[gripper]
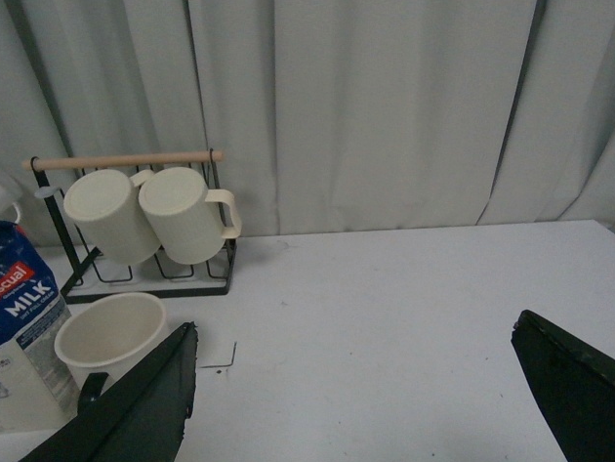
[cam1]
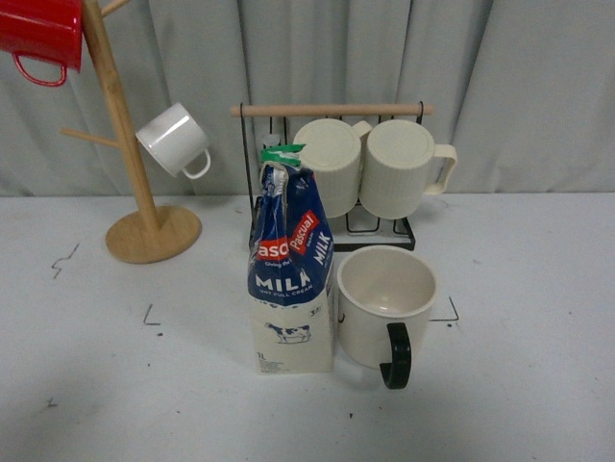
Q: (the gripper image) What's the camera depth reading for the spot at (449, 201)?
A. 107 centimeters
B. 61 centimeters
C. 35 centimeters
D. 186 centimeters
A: B
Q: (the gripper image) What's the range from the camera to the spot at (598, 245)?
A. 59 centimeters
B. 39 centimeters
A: A
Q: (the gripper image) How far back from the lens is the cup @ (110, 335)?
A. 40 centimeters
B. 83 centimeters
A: A
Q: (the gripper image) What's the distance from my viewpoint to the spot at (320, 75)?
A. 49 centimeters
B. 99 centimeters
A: A
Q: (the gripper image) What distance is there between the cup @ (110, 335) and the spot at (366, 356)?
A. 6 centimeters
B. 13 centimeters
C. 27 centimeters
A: C
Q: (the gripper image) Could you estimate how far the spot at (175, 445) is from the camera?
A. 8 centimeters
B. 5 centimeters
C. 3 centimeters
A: A
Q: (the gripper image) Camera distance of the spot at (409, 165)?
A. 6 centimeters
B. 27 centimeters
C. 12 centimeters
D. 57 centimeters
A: D
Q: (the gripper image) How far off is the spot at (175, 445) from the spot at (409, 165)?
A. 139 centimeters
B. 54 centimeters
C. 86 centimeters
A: B
